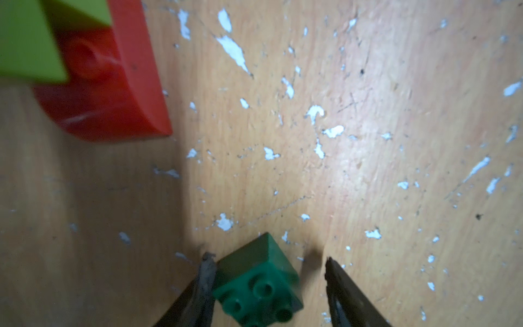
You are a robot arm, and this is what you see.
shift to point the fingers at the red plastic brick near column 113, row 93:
Left 5 cm, up 8 cm.
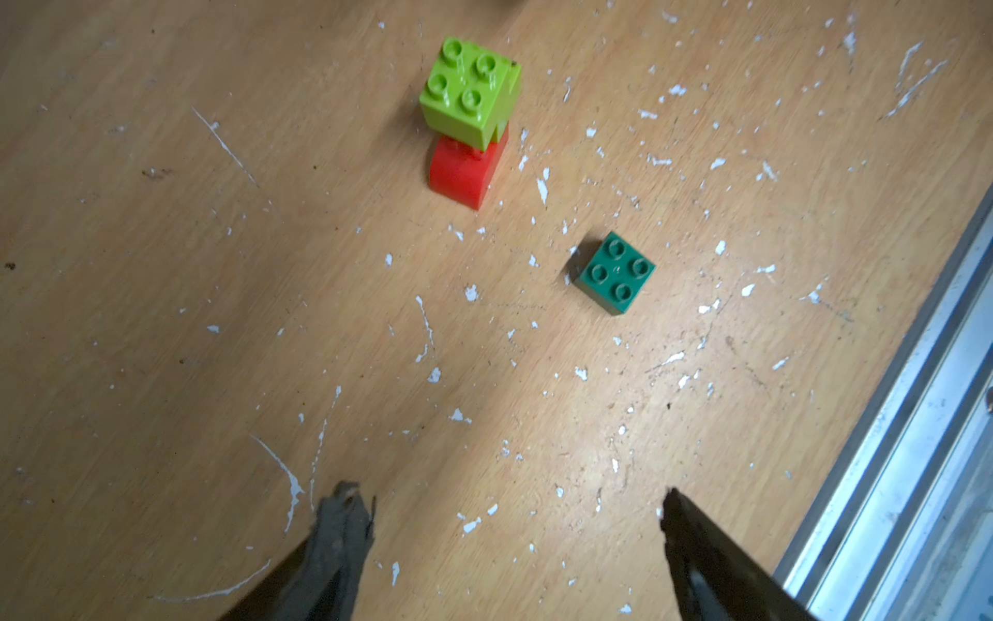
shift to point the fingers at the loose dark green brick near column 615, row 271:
Right 6 cm, up 2 cm.
